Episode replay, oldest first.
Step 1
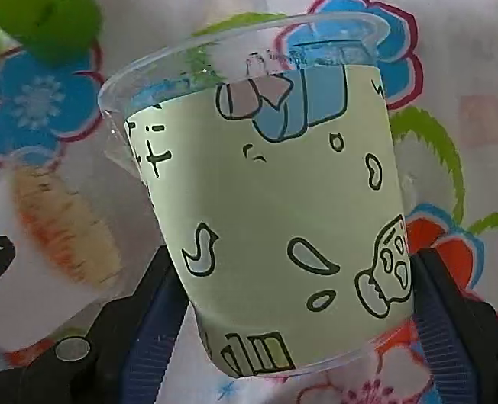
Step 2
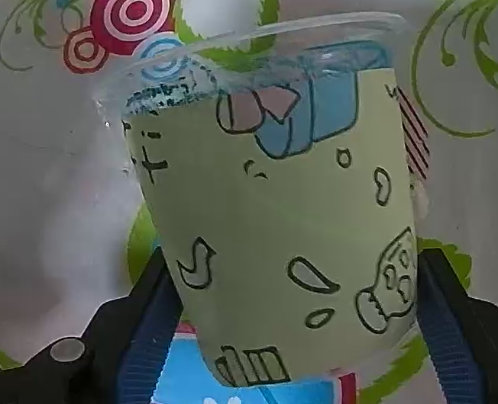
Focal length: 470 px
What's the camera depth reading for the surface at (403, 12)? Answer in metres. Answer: 0.144
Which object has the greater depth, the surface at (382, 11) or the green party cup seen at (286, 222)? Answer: surface at (382, 11)
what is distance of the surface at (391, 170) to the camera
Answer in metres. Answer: 0.090
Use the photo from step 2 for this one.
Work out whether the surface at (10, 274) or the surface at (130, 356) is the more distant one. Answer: surface at (10, 274)
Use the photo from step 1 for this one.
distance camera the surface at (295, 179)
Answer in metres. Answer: 0.084
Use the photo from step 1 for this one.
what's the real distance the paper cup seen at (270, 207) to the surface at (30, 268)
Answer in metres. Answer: 0.128
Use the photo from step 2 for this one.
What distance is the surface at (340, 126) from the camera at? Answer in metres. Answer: 0.082
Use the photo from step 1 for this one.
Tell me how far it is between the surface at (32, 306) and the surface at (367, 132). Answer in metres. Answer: 0.159
